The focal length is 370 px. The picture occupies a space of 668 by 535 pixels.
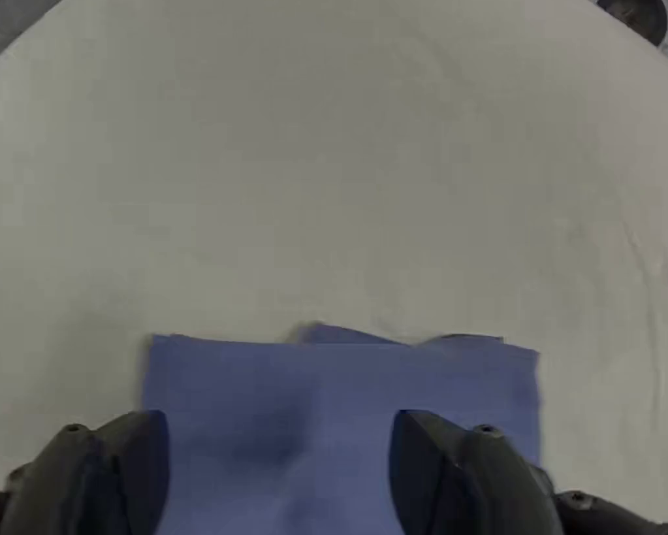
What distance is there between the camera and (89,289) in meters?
0.218

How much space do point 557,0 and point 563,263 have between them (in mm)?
681

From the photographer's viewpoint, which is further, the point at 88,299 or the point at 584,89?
the point at 584,89

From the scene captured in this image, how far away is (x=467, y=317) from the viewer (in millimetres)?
268

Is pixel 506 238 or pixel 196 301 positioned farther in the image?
pixel 506 238

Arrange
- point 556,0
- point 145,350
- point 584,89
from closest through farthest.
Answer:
point 145,350 → point 584,89 → point 556,0

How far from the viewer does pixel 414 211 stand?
0.949 feet

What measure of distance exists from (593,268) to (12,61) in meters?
0.657

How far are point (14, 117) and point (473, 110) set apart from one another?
0.460 meters

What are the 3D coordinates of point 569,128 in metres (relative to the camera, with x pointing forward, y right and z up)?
(0.379, 0.292, 0.160)

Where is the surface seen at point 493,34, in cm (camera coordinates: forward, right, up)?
(42.4, 23.4, 31.4)

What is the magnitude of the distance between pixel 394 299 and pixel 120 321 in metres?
0.189

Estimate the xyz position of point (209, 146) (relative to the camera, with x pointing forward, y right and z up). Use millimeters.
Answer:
(272, -97, 96)

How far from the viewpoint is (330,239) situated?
267 millimetres

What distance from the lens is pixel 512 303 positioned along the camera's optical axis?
11.05 inches

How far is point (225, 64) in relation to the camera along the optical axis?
0.306 meters

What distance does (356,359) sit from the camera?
0.753ft

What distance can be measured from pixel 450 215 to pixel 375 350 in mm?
131

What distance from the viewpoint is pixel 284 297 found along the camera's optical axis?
24.6cm

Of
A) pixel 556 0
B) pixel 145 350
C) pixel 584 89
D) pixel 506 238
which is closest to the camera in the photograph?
pixel 145 350

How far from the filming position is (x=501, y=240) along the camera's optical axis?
0.298m

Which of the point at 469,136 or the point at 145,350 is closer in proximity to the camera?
the point at 145,350

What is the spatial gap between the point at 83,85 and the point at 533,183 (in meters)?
0.445
